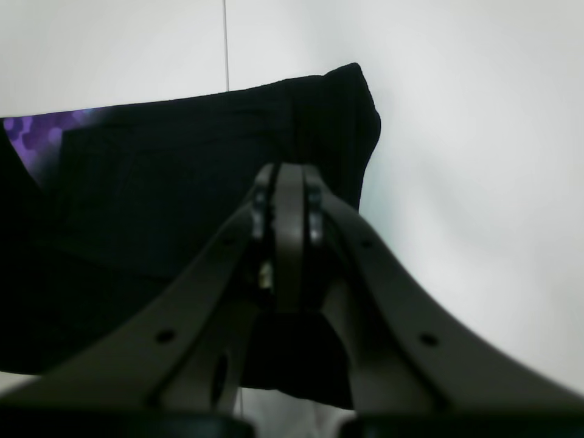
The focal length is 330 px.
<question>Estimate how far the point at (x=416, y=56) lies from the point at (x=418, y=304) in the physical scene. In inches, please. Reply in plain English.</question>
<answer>Straight-line distance, the point at (x=418, y=304) to the point at (x=416, y=56): 8.3 in.</answer>
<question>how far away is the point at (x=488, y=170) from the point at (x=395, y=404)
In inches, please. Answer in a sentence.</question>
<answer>The point at (x=395, y=404) and the point at (x=488, y=170) are 8.3 in apart.</answer>
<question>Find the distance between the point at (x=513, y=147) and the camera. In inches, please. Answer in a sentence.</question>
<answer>Seen from the camera, the point at (x=513, y=147) lies at a depth of 8.7 in.</answer>
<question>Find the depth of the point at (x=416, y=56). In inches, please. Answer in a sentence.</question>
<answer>The estimated depth of the point at (x=416, y=56) from the camera is 8.8 in.</answer>
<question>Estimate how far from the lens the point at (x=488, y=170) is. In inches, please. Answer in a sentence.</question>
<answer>By my estimate, the point at (x=488, y=170) is 8.8 in from the camera.</answer>
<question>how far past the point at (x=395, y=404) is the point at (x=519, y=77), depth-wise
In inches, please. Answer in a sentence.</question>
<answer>Taking the point at (x=395, y=404) as the reference, the point at (x=519, y=77) is farther away by 6.2 in.</answer>
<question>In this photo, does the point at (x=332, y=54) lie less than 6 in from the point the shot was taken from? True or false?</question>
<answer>false</answer>
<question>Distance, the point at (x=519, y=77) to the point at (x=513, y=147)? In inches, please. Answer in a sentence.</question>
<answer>Measured point to point, the point at (x=519, y=77) and the point at (x=513, y=147) are 1.8 in apart.</answer>
